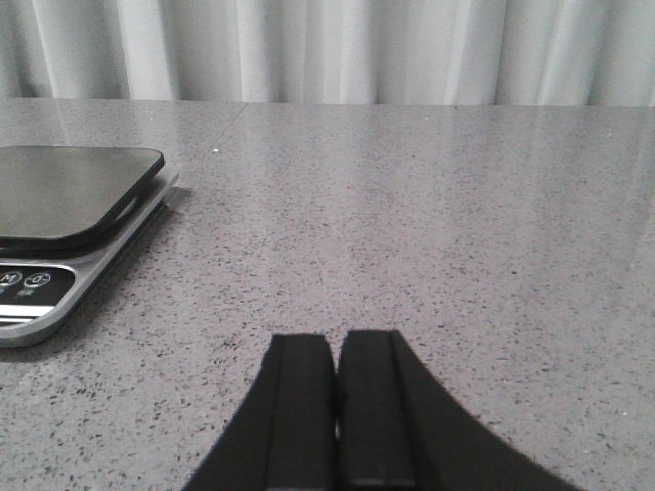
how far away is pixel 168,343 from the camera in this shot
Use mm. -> 241
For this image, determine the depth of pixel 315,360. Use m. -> 0.098
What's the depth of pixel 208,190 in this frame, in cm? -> 40.6
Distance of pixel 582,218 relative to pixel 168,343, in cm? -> 29.1
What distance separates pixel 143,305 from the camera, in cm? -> 26.8
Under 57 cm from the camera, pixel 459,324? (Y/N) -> Y
